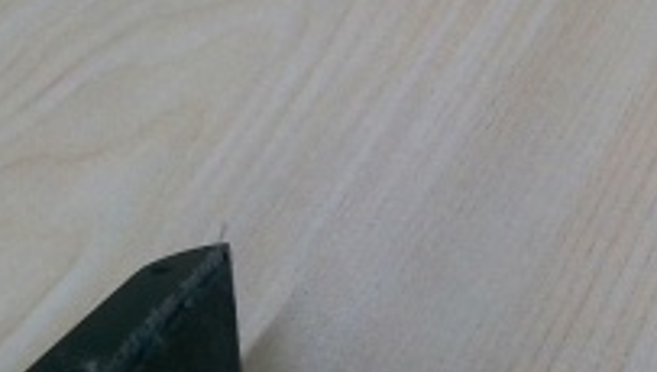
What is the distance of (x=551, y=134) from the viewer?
4.79 inches

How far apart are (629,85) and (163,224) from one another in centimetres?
8.6

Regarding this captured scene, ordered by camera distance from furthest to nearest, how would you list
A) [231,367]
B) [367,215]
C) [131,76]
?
[131,76] → [367,215] → [231,367]

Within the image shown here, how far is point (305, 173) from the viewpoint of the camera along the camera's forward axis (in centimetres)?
12.4

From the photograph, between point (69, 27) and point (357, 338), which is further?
point (69, 27)

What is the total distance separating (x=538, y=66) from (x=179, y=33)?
0.230ft

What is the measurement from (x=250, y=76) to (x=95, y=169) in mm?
32

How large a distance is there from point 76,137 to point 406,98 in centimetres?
5.9

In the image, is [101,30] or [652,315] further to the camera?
[101,30]

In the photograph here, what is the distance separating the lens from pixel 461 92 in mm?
129

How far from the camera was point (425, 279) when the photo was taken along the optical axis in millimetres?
110

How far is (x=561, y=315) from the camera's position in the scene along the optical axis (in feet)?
0.338

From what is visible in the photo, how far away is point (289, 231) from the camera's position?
118 millimetres

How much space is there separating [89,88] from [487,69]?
74 millimetres

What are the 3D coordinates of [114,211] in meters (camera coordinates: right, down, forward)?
(-0.035, 0.005, 0.125)

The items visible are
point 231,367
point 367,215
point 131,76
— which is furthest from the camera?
point 131,76

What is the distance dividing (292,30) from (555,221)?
6.5 cm

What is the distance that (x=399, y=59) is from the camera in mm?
136

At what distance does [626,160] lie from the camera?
0.382ft

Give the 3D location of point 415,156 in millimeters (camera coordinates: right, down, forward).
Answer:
(16, -5, 123)

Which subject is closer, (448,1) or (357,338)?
(357,338)

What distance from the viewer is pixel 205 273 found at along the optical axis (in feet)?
0.288

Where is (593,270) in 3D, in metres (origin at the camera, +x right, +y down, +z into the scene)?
(0.042, 0.013, 0.106)
